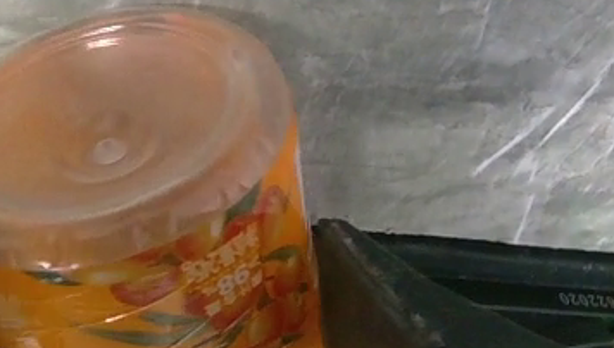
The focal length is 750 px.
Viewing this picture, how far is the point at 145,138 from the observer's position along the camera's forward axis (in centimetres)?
11.6

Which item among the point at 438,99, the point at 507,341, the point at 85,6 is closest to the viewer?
the point at 507,341

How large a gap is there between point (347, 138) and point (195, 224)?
0.074 m

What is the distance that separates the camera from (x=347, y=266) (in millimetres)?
117

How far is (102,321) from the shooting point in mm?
111

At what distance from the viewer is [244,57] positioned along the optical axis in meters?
0.130

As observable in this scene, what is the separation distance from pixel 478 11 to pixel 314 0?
0.034 m

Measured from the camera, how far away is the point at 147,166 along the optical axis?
4.42 inches

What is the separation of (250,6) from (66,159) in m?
0.052

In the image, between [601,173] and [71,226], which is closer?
[71,226]

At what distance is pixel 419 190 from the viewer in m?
0.194

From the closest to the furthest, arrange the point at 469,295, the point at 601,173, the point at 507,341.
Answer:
the point at 507,341 → the point at 601,173 → the point at 469,295

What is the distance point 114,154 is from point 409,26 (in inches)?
2.84

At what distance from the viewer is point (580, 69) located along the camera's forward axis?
0.175m

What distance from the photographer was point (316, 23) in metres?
0.153

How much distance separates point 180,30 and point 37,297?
2.18 inches

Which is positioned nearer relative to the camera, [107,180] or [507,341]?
[507,341]

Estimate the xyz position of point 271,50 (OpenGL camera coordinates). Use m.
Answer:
(-0.008, 0.026, -0.155)

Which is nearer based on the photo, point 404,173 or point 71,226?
point 71,226

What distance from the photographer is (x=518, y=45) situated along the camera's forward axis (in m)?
0.167

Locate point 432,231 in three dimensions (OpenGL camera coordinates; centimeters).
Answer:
(3.2, -1.5, -20.6)

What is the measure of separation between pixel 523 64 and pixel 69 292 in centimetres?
11.1

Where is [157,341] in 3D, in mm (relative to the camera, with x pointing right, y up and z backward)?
(-23, -26, -115)
